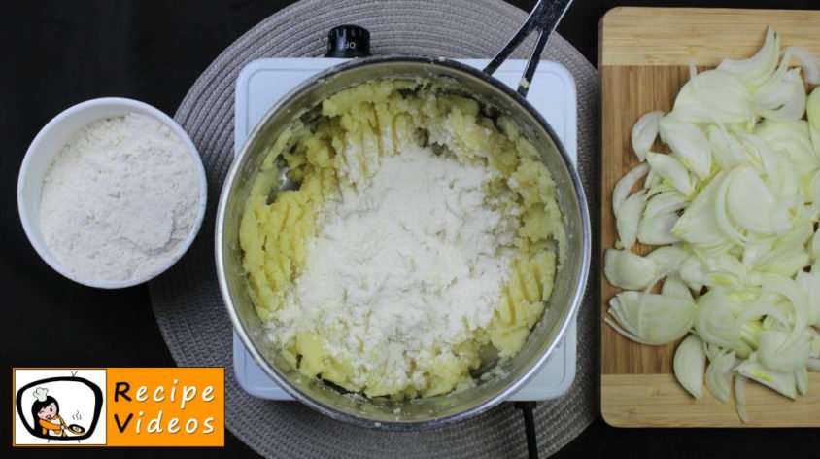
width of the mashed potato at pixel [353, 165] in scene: 19.6 centimeters
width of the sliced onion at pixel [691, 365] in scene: 2.4 centimeters
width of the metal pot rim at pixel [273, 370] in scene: 21.3 centimeters
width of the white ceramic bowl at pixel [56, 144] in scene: 12.3 centimeters
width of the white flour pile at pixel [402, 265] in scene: 15.1 centimeters
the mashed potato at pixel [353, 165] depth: 55.6 centimeters
